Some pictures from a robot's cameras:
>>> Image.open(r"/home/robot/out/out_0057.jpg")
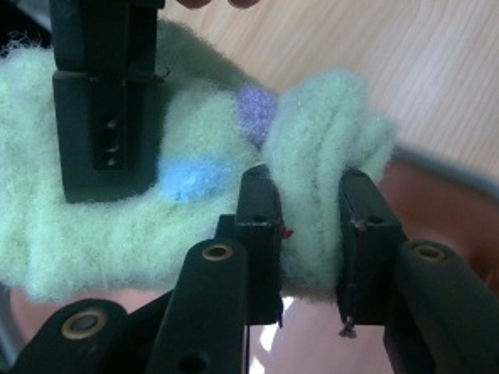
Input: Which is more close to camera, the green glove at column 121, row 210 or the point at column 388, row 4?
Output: the green glove at column 121, row 210
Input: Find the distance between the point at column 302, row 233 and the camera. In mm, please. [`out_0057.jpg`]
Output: 88 mm
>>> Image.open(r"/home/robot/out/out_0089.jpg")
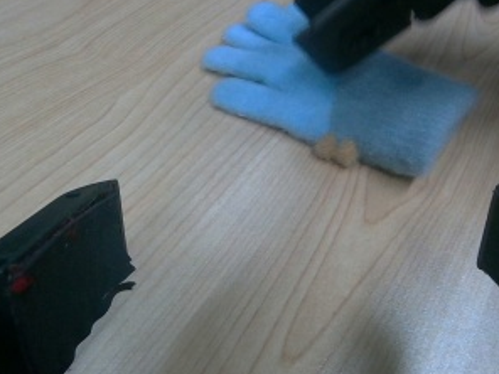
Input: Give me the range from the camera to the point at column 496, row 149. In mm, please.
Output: 159 mm
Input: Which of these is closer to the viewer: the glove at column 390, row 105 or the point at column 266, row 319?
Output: the point at column 266, row 319
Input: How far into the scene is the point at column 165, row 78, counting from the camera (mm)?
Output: 191 mm
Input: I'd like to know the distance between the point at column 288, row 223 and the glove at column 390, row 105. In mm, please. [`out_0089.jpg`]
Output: 66 mm
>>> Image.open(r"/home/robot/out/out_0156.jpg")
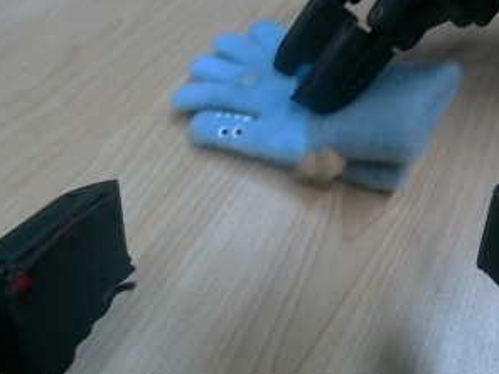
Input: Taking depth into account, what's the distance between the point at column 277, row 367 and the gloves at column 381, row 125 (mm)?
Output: 93 mm
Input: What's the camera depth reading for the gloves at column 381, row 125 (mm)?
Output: 135 mm
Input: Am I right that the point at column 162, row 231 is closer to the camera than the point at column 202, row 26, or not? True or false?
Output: true
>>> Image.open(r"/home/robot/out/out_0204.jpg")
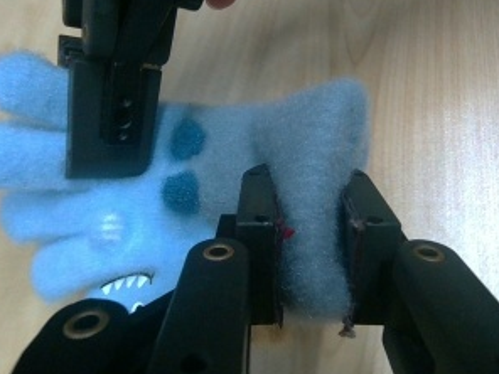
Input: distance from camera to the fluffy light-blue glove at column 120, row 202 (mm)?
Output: 111 mm
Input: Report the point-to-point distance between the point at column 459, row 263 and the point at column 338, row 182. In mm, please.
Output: 32 mm
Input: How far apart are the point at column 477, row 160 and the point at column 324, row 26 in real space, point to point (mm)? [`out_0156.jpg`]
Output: 92 mm
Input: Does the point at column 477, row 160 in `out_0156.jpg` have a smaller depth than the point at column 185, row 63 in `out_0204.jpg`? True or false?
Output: true
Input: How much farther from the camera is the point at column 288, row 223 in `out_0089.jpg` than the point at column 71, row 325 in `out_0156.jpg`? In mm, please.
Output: 68 mm
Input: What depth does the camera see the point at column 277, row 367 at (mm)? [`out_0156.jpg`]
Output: 116 mm
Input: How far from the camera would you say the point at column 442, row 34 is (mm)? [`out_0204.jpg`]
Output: 167 mm
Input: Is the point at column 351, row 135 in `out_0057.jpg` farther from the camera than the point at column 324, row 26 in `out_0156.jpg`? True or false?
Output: false
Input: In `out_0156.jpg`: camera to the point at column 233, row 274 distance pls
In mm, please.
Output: 138 mm
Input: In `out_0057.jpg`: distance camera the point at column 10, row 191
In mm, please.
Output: 92 mm
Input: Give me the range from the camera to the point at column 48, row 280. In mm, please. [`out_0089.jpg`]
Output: 64 mm
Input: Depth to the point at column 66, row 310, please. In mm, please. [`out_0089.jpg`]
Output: 69 mm
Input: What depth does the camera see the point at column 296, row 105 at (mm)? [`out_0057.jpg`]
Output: 97 mm
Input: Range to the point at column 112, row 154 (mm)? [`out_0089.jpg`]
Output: 161 mm
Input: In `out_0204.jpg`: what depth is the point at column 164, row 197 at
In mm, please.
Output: 106 mm
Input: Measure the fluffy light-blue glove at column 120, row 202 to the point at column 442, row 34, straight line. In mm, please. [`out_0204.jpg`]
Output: 161 mm
